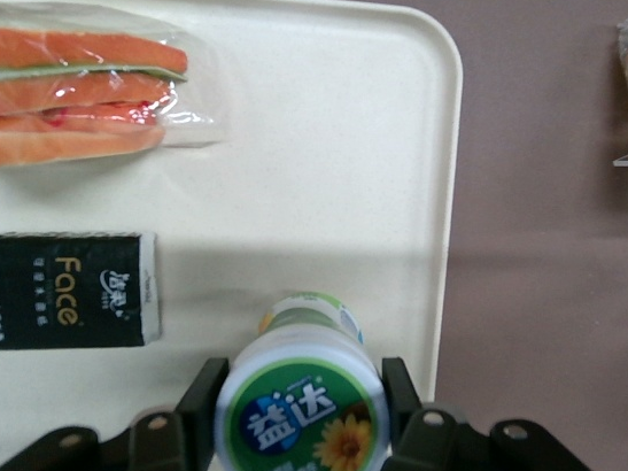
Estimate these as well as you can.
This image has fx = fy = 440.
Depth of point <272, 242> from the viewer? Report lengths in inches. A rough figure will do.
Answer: 9
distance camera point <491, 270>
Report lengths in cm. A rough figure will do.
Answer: 25
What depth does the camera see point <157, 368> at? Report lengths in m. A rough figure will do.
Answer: 0.24
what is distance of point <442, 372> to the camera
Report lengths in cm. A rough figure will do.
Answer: 25
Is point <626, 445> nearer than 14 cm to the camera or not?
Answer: Nope
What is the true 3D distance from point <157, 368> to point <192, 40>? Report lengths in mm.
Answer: 173
